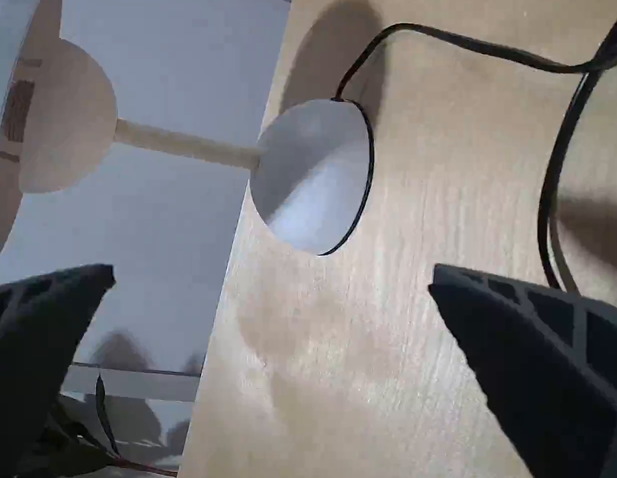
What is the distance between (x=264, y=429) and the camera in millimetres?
433

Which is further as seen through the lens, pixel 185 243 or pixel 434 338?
pixel 185 243

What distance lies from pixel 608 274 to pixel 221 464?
0.446 metres

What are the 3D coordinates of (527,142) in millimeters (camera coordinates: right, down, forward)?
(103, -42, 221)

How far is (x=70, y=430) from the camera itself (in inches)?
54.01

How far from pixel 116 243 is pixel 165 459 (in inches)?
28.65

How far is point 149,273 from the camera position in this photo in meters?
1.726

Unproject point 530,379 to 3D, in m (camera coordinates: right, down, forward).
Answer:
(0.038, 0.024, 0.085)

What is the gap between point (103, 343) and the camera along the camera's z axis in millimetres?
1709

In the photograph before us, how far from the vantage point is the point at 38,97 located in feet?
0.854

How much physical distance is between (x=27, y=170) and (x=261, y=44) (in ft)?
4.875

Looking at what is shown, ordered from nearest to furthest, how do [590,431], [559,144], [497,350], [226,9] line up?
[590,431], [497,350], [559,144], [226,9]

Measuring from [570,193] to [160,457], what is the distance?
1712 millimetres

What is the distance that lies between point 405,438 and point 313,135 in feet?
0.644

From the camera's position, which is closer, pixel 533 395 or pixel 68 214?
pixel 533 395

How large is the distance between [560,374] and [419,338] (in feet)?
0.659

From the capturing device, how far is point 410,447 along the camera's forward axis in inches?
10.61

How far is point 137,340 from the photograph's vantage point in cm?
175.2

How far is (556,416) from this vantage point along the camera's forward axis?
0.078 metres

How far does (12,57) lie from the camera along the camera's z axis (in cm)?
21.2

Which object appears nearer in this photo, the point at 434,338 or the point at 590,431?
the point at 590,431

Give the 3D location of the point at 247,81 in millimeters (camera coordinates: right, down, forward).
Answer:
(-208, -535, 1632)

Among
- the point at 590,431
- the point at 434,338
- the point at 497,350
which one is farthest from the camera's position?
the point at 434,338
